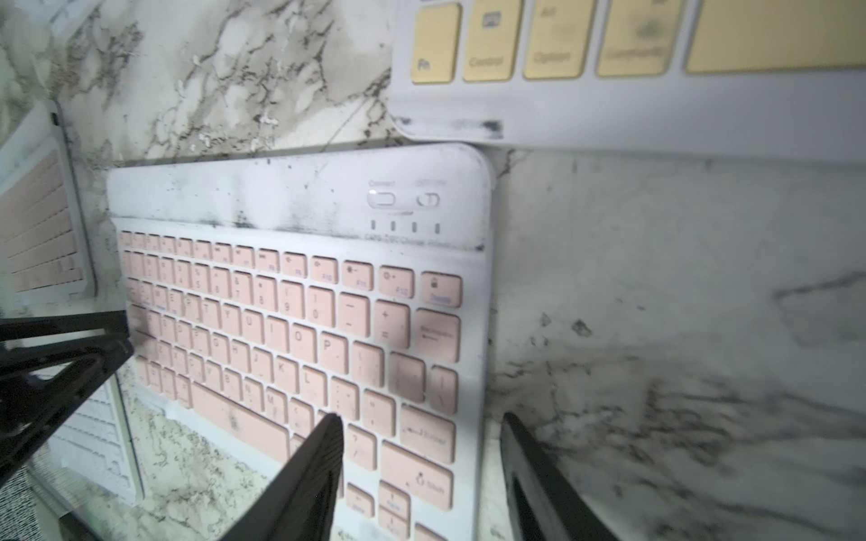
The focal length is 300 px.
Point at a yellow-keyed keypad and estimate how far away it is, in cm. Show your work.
Position in the image: (557, 57)
Opposite edges: (530, 34), (587, 43)
Apparent size = sqrt((587 - 530)^2 + (43 - 34)^2) = 58 px
Physical size: about 1.4 cm
Distance = focal length * physical size / apparent size = 300 * 1.4 / 58 = 7.2 cm
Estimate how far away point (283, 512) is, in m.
0.06
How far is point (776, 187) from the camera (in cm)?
6.1
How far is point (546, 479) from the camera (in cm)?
6.7
